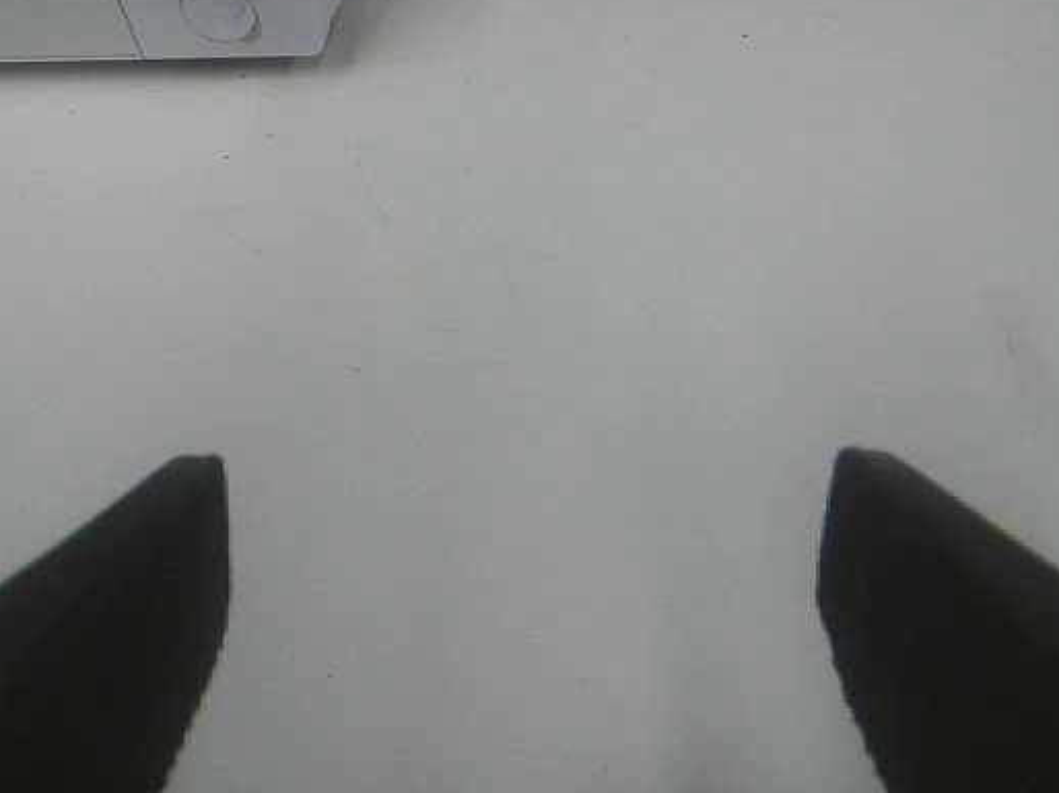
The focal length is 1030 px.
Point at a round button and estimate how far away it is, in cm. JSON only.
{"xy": [217, 9], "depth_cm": 50.0}
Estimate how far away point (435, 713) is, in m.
0.338
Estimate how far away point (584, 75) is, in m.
0.532
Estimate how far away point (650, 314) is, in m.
0.435
